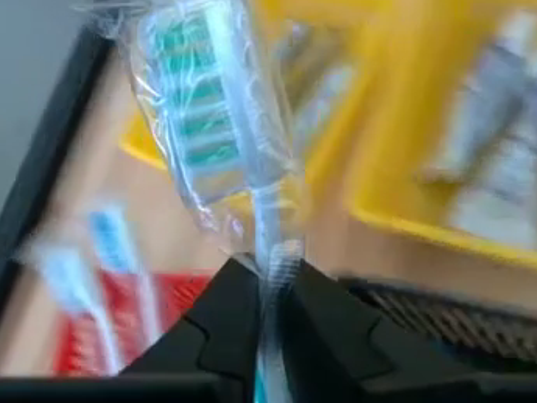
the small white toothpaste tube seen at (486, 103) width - 2.7 cm
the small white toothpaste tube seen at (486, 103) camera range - 24.4 cm
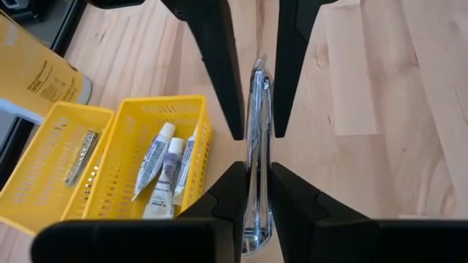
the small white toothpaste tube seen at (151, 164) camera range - 27.6 cm
